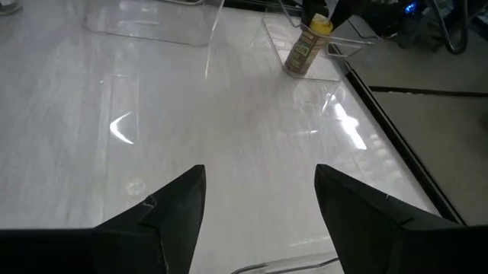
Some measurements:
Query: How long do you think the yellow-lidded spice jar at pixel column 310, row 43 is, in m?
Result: 0.117 meters.
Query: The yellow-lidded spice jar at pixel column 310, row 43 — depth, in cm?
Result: 44.7 centimeters.
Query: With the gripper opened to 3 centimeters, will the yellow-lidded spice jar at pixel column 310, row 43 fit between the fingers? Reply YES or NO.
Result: NO.
